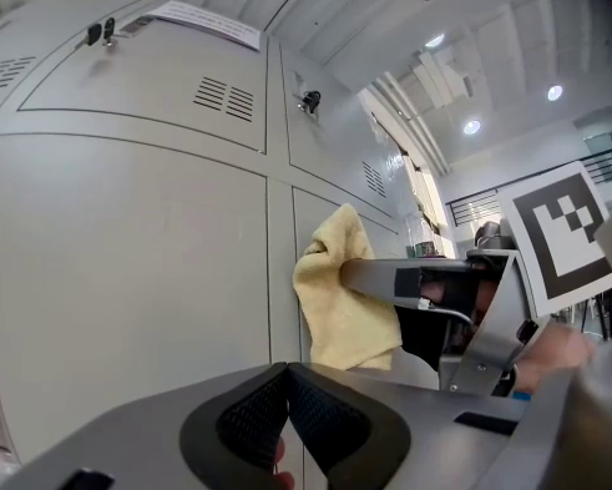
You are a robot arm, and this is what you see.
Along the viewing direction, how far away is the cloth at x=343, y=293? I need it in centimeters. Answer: 16.3 centimeters
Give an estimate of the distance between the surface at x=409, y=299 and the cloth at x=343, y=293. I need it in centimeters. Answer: 6.0 centimeters
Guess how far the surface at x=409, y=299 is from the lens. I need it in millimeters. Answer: 115 millimeters
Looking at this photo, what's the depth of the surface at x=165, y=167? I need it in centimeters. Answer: 11.6 centimeters
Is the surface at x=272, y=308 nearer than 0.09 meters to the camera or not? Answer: No
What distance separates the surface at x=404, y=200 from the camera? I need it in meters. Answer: 0.651 meters
